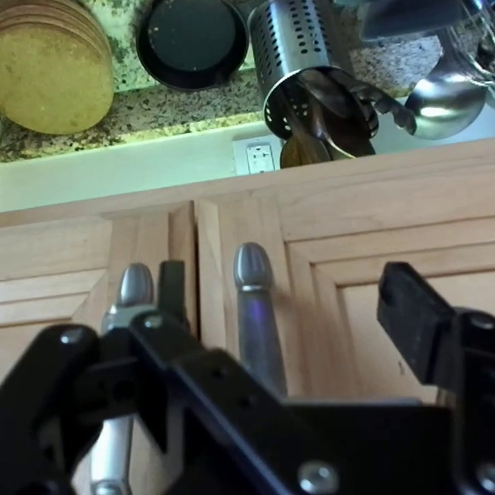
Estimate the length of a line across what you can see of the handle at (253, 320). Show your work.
Real size: about 1.4 cm
Opposite edges: (238, 323), (275, 318)
Size in pixels = sqrt((275 - 238)^2 + (323 - 318)^2) = 37 px
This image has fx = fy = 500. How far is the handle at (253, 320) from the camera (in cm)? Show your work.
Distance = focal length * real size / size in pixels = 500 * 1.4 / 37 = 18.9 cm
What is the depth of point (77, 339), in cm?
11.2
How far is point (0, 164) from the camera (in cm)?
78.9
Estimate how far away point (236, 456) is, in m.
0.078
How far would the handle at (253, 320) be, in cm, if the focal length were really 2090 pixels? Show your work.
Distance = focal length * real size / size in pixels = 2090 * 1.4 / 37 = 79.1 cm
